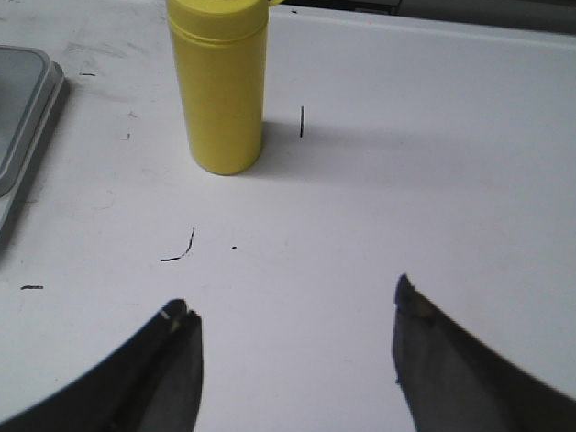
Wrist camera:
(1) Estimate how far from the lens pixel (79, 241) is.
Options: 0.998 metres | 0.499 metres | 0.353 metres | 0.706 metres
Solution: 0.353 metres
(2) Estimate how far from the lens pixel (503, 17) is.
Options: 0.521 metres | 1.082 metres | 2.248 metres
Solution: 0.521 metres
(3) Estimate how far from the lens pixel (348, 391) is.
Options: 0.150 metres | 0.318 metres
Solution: 0.318 metres
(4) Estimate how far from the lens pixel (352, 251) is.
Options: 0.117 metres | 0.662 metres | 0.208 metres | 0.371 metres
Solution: 0.371 metres
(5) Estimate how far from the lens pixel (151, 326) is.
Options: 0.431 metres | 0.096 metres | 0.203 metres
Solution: 0.096 metres
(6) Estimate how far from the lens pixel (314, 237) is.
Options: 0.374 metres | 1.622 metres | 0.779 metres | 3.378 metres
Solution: 0.374 metres
